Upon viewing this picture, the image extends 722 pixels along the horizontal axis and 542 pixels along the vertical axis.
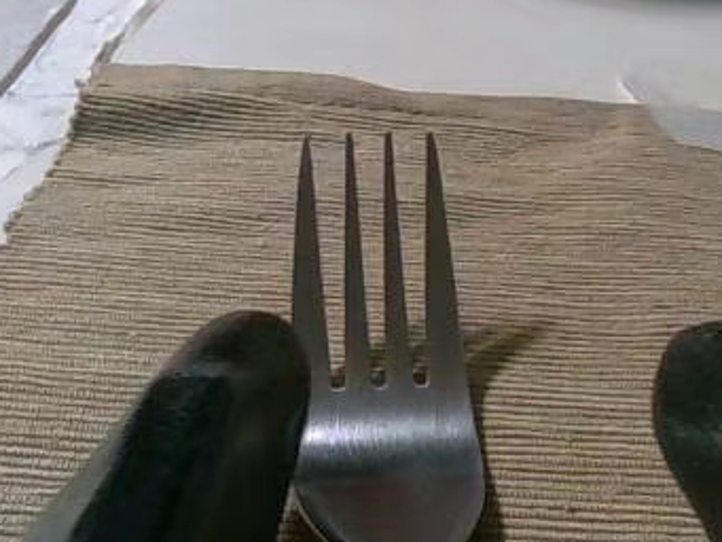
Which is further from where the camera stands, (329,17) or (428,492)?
(329,17)

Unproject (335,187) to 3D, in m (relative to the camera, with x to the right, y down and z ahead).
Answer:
(-0.005, -0.016, 0.164)

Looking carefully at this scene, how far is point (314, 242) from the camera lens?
146 millimetres

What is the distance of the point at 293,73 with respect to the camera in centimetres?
19.7

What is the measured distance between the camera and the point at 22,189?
0.164 meters

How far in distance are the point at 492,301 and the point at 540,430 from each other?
0.027m

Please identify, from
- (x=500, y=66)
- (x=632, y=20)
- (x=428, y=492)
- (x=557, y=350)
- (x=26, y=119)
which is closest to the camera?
(x=428, y=492)

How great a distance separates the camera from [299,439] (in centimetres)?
10.0

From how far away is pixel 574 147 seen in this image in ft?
0.584

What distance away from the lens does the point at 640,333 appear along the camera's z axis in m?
0.137

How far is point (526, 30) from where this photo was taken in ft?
0.728

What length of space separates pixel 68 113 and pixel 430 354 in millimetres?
103

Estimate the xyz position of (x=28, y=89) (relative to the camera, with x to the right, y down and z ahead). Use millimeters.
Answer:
(-72, -39, 191)

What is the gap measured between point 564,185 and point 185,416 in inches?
4.39

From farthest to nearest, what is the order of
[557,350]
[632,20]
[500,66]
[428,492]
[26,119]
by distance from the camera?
[632,20]
[500,66]
[26,119]
[557,350]
[428,492]

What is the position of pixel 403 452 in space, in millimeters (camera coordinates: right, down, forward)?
(6, 25, 114)

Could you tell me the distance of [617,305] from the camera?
0.141m

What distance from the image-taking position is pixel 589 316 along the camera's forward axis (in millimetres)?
139

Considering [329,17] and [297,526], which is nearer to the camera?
[297,526]

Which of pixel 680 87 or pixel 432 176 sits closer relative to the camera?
pixel 432 176

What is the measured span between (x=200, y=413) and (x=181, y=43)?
6.04 inches

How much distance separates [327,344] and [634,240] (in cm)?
6.3

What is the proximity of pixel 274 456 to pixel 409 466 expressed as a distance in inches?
1.16
